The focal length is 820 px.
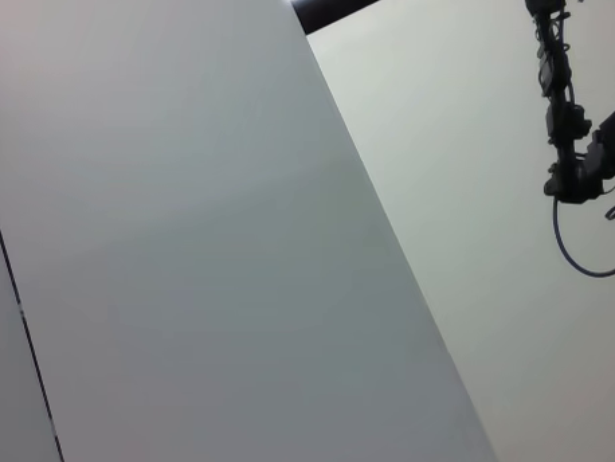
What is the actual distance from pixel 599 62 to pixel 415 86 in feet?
2.011

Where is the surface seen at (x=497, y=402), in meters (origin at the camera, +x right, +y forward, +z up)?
(0.581, 2.568, -0.526)

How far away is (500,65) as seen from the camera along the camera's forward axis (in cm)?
288.3

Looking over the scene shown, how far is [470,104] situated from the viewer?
9.439ft

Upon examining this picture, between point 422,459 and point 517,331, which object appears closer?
point 422,459

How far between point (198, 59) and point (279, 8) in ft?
0.353

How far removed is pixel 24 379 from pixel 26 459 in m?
0.084

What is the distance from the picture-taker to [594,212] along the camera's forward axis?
8.568 ft

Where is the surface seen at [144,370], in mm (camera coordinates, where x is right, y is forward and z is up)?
(-166, 829, -142)

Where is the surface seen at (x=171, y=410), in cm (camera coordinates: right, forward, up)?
(-13.6, 81.7, -17.9)

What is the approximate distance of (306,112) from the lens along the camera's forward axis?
87.2 centimetres

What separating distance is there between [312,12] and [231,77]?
3.608 m

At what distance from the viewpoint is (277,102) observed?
2.881 feet

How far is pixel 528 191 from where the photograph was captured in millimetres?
2714

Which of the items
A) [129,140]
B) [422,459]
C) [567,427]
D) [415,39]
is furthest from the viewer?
[415,39]

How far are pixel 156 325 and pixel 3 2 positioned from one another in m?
0.435

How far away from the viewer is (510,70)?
2862 mm

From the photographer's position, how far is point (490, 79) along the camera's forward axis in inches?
113.33

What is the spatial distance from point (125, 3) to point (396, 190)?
79.67 inches

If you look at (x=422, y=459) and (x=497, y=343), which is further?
(x=497, y=343)

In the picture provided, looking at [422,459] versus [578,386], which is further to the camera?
[578,386]

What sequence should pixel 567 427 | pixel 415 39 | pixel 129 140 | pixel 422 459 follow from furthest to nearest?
1. pixel 415 39
2. pixel 567 427
3. pixel 129 140
4. pixel 422 459

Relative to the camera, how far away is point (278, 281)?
83.3cm
